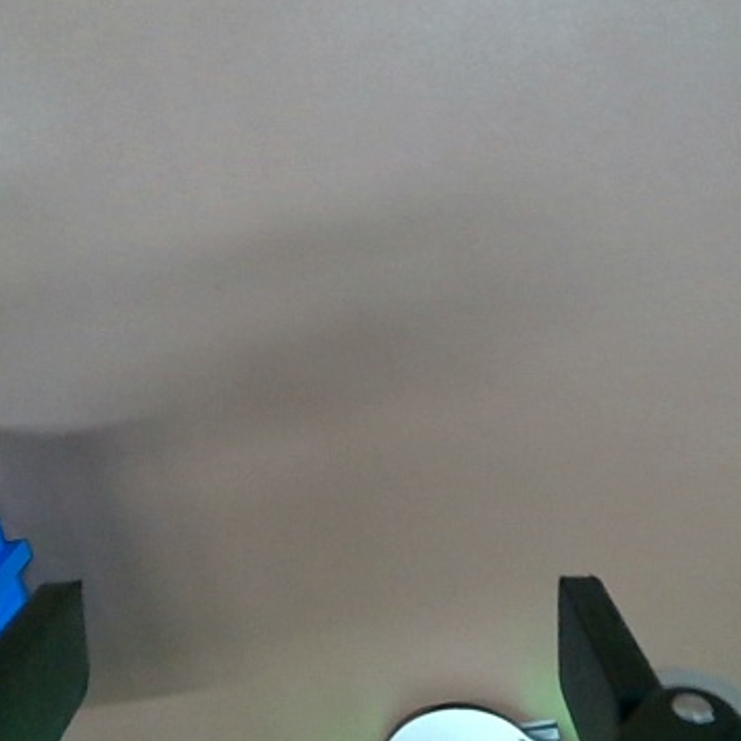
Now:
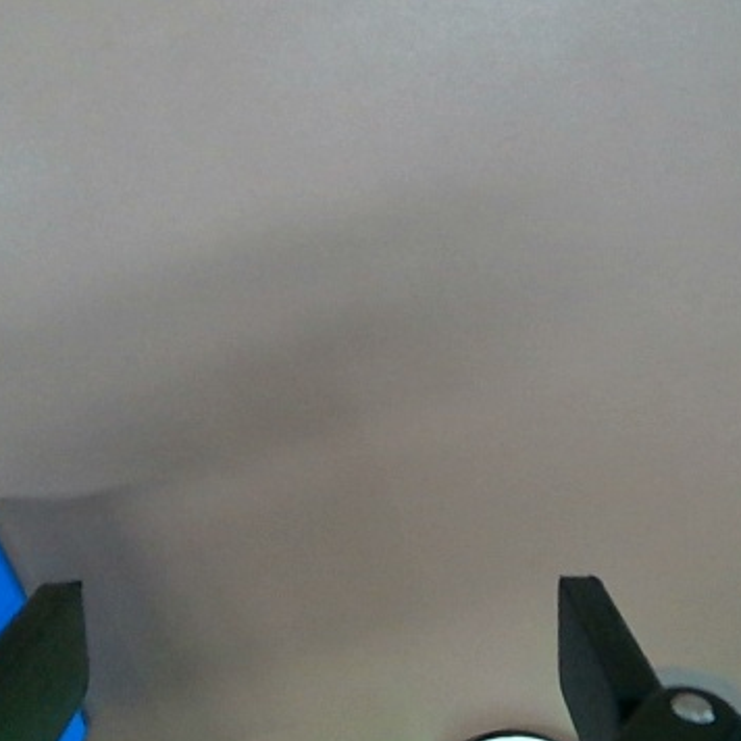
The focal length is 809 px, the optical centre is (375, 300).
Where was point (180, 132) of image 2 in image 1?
[193, 82]
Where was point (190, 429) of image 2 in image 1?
[177, 378]
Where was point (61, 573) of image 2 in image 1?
[37, 508]
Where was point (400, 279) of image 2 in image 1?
[397, 248]
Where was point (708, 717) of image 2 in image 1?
on the gripper
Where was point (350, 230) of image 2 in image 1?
[352, 194]
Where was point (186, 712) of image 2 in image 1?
[148, 657]
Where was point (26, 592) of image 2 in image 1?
[1, 523]
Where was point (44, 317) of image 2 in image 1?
[44, 253]
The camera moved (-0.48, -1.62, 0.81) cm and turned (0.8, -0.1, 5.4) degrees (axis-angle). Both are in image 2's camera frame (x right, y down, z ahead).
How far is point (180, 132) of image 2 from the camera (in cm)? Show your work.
Same point in image 1: (193, 82)
Lens distortion: small
With the camera's turn undone = (193, 82) rotated by (-0.8, 0.1, -5.4) degrees = (176, 112)
Disparity in y = 112 - 132 = -20 px
Pixels from centre = 112 - 300 = -188 px
Depth = (focal length × move down - pixels from centre × move ahead) / disparity = (809 × (-1.62) - (-188) × 0.81) / (-20) = (-1310.58 - (-152.28)) / (-20) = -1158.3 / (-20) = 57.9 cm
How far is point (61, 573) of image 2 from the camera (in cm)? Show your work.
Same point in image 1: (37, 508)
Lens distortion: small
With the camera's turn undone = (37, 508) rotated by (-0.8, 0.1, -5.4) degrees = (59, 551)
Disparity in y = 551 - 573 = -22 px
Pixels from centre = 551 - 300 = 251 px
Depth = (focal length × move down - pixels from centre × move ahead) / disparity = (809 × (-1.62) - 251 × 0.81) / (-22) = (-1310.58 - 203.31) / (-22) = -1513.89 / (-22) = 68.8 cm
